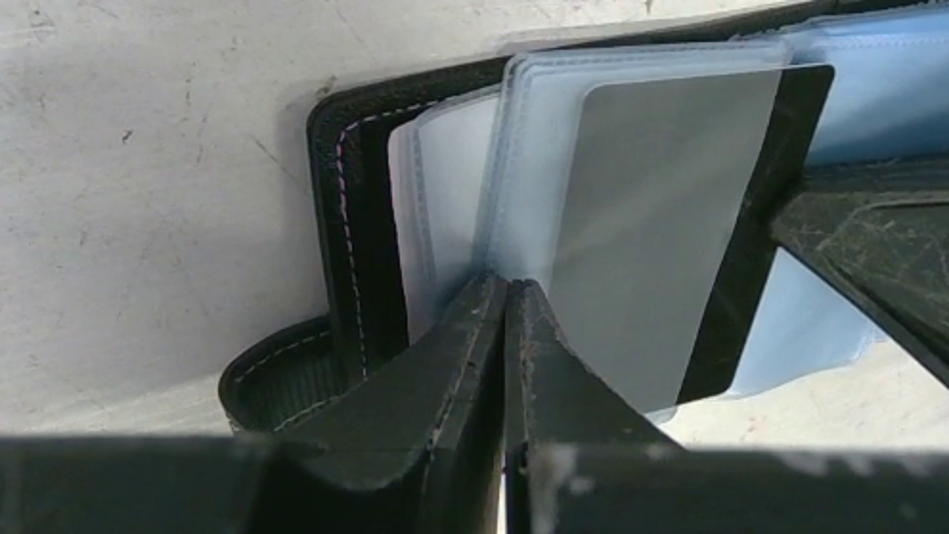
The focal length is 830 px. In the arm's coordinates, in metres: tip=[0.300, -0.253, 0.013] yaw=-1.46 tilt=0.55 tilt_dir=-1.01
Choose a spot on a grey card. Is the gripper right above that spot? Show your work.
Grey card: at (655, 226)
Going straight down, the gripper lands at: (487, 268)
Offset right in the picture ≈ 0.032 m
Offset up in the picture ≈ 0.004 m
Picture right, in the arm's axes = (cos(yaw), sin(yaw)) = (cos(-1.46), sin(-1.46)) = (0.111, -0.994)
Picture up, in the arm's axes = (-sin(yaw), cos(yaw)) = (0.994, 0.111)
Move = offset right · picture right + offset up · picture up = 0.032 · (0.111, -0.994) + 0.004 · (0.994, 0.111) = (0.008, -0.031) m
Target = tip + move = (0.300, -0.253) + (0.008, -0.031) = (0.308, -0.284) m
Distance to move = √(0.008² + (-0.031)²) = 0.032 m
Lined up (within 0.02 m)? 0.032 ≥ 0.02, so no
